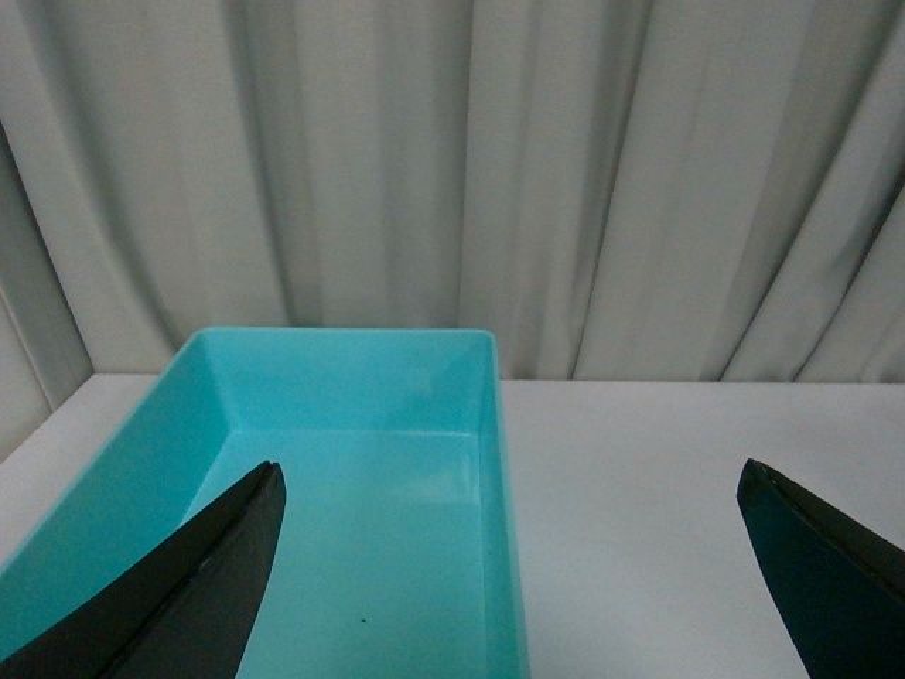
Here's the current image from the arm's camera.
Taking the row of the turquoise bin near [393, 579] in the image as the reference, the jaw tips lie above it.
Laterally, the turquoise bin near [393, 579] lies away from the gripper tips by 5 cm to the left.
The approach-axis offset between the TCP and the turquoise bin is 17 cm.
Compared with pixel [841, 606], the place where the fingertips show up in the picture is higher.
